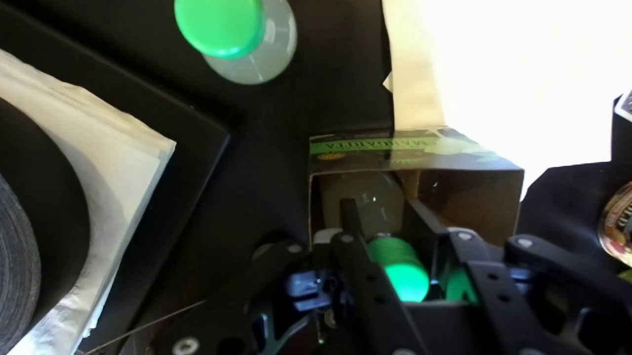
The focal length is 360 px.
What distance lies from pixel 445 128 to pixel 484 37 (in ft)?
0.24

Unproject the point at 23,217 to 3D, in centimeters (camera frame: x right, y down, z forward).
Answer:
(-13.0, 1.7, 16.1)

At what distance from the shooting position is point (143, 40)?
26.0 cm

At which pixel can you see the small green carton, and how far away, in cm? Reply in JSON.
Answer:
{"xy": [417, 151], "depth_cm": 21.6}

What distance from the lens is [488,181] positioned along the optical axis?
207 millimetres

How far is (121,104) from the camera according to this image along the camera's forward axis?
0.24 meters

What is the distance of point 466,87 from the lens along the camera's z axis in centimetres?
27.9

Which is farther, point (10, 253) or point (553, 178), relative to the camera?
point (553, 178)

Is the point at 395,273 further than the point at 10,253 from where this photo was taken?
No

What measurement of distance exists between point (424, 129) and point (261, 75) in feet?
0.48

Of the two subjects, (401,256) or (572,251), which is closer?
(401,256)

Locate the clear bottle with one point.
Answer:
[379,195]

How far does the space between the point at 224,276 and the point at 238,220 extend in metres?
0.06

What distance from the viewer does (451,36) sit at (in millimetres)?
268

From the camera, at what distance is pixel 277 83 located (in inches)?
10.80

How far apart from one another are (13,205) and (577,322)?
0.709ft

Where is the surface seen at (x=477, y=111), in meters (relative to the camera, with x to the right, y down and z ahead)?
(0.125, -0.054, 0.285)

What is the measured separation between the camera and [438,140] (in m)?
0.24

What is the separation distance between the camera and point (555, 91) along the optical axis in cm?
28.5
